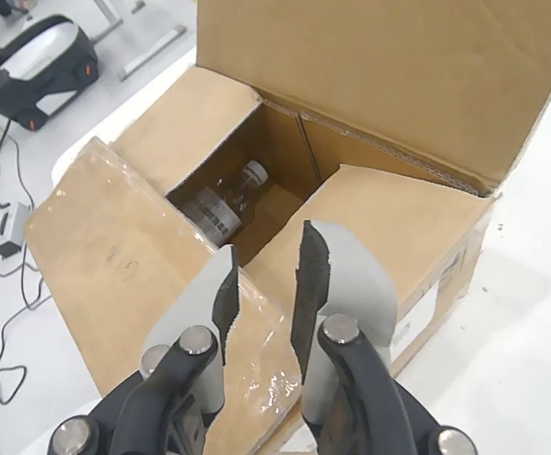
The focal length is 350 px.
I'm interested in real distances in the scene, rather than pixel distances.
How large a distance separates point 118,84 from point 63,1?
175.9 cm

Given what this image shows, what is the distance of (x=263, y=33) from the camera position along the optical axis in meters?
0.281

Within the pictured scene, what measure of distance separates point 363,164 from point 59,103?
2.374m

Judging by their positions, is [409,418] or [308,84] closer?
[409,418]

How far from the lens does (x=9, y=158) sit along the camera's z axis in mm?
2043

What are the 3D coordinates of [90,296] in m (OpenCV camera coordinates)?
(-0.135, 0.050, 0.249)

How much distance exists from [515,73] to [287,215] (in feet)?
0.912

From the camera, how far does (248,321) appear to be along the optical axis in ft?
0.609

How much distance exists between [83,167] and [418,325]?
312 mm

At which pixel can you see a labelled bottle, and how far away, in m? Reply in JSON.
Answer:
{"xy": [232, 196], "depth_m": 0.410}

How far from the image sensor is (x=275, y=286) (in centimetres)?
23.7

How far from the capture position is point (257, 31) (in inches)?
11.21

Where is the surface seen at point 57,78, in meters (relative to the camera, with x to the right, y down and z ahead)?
(-1.219, -0.830, 1.952)

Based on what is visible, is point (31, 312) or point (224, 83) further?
point (31, 312)

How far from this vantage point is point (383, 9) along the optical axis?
20.5 cm

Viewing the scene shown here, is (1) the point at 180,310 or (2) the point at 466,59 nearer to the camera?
(1) the point at 180,310

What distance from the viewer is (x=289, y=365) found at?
0.169m

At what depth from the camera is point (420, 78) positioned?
19.9 cm
